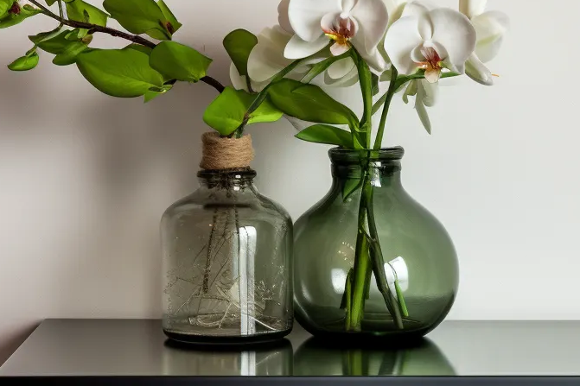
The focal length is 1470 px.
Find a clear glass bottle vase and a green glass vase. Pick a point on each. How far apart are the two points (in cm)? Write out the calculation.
Clear glass bottle vase: at (226, 255), depth ≈ 108.2 cm
Green glass vase: at (371, 254), depth ≈ 106.5 cm
Difference across the image ≈ 10.8 cm
Depth difference = 108.2 - 106.5 = 1.7 cm
Distance = √(difference across the image² + depth difference²) = √(10.8² + 1.7²) = 10.9 cm
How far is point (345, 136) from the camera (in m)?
1.08
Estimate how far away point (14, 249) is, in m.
1.18
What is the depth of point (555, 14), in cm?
118.1
